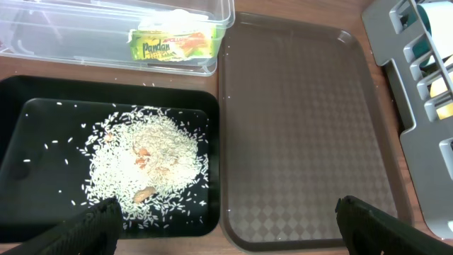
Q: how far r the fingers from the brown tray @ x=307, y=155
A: 0.296 m.
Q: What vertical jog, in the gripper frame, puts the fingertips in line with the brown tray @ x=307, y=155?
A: Down 0.127 m.
